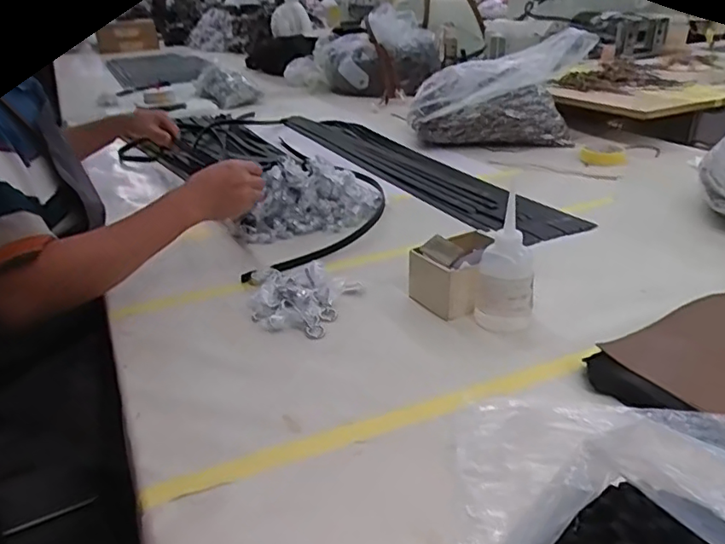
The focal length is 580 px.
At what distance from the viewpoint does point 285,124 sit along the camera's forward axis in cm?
158.0

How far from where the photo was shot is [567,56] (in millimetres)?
1393

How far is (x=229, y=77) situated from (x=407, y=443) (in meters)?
1.50

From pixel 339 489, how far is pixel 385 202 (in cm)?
61.0

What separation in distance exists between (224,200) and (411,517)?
0.49 m

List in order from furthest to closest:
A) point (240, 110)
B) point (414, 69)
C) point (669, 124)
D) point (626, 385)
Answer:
point (669, 124)
point (414, 69)
point (240, 110)
point (626, 385)

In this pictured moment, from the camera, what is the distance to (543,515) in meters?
0.40

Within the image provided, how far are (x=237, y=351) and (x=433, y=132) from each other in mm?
852

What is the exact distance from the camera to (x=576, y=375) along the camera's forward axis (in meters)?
0.58

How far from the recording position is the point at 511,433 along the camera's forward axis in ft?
1.58

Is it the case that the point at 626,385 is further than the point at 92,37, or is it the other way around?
the point at 92,37

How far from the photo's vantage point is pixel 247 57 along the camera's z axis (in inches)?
99.41

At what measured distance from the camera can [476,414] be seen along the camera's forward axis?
51.2 cm

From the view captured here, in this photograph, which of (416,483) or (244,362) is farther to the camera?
(244,362)

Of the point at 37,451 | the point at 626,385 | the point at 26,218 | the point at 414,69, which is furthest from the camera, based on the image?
the point at 414,69

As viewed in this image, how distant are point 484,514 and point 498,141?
109.3cm

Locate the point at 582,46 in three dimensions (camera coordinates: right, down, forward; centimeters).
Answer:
(52.0, -53.4, 138.3)

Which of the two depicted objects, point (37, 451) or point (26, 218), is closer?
point (26, 218)

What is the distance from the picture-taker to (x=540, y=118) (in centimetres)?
131.2

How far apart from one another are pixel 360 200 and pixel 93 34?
6.449 feet

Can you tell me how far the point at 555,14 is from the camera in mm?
2077

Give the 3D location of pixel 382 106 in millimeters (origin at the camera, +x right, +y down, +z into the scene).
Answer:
(60, -495, 1745)

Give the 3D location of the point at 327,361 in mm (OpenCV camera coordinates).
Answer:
(-37, 96, 629)
